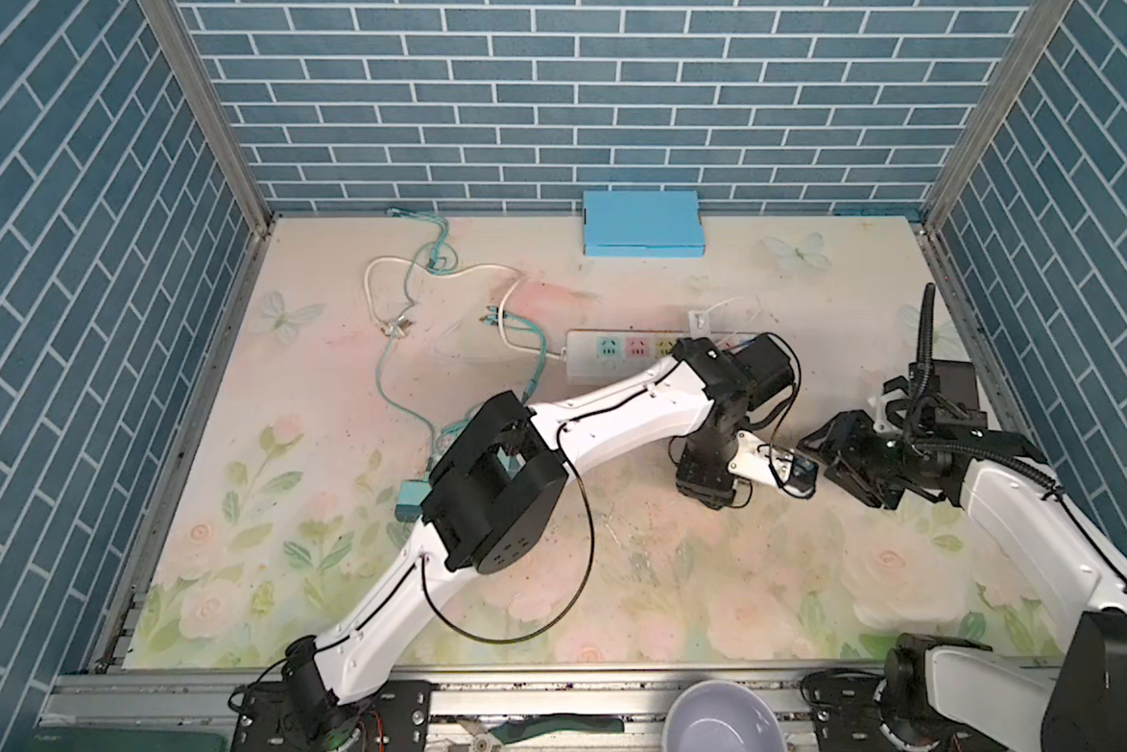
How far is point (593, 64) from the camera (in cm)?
104.4
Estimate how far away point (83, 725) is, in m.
0.758
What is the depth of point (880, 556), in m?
0.872
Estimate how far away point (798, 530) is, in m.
0.891
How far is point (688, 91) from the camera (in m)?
1.084
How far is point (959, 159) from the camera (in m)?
1.176
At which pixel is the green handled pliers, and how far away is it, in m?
(482, 744), 0.725 m
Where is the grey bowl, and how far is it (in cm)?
(725, 745), 73.1 cm
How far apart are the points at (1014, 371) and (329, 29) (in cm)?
113.3
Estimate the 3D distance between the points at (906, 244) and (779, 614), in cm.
69.3
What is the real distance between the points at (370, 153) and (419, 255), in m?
0.189
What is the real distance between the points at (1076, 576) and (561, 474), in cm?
35.9
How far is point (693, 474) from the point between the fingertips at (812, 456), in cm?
17.3
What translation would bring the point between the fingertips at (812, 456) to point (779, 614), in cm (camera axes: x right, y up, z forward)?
-5.6, -17.2, -5.0
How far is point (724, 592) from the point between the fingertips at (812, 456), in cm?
19.6
